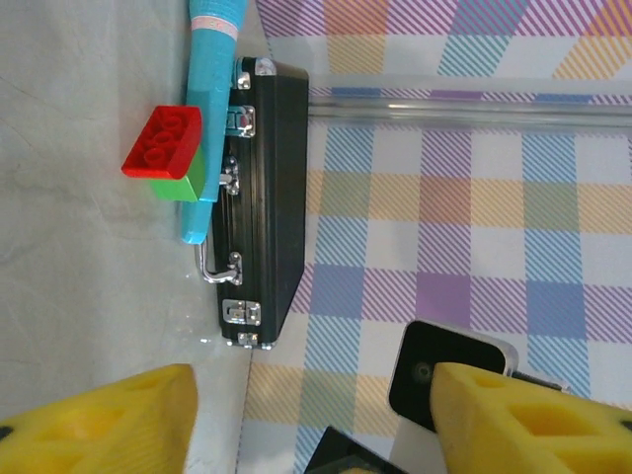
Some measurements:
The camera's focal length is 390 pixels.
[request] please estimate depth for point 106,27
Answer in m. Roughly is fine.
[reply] 0.22 metres from the camera.
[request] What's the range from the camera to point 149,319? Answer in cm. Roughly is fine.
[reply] It's roughly 29 centimetres from the lens.
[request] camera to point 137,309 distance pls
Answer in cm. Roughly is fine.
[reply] It's roughly 27 centimetres from the lens.
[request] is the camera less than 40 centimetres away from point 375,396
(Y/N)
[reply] N
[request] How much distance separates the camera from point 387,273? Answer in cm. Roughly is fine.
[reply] Its depth is about 67 centimetres.
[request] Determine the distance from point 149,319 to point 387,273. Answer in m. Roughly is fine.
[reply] Around 0.45 metres.
